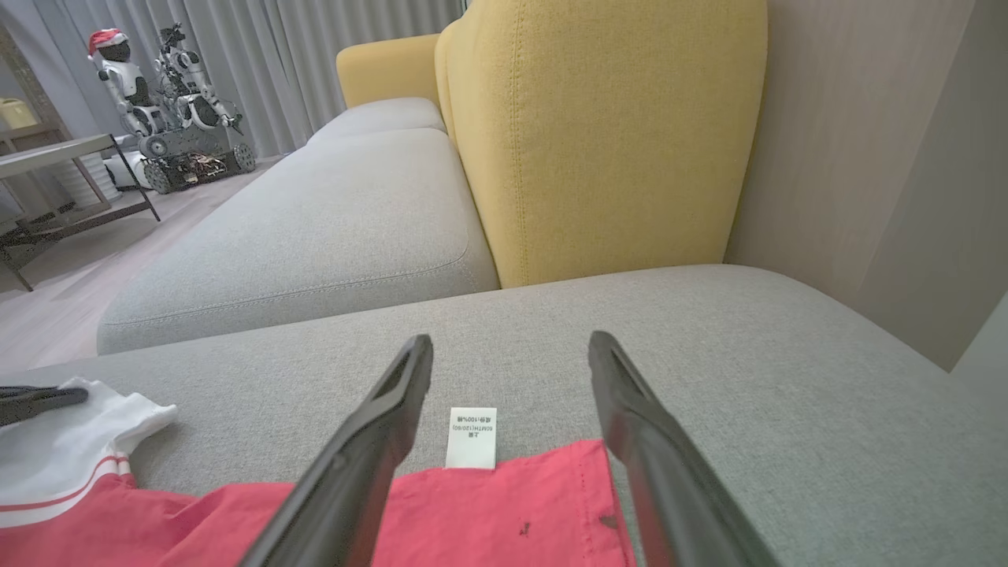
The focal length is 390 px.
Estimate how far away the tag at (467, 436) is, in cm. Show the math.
Physical size ≈ 2.8 cm
Edges: (448, 436), (496, 438)
Apparent size = √((496 - 448)² + (438 - 436)²) = 48 px
Depth = focal length × physical size / apparent size = 390 × 2.8 / 48 = 22.8 cm
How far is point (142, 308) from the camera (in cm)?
49.6
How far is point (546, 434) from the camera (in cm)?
22.3
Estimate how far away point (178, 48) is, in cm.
247.8
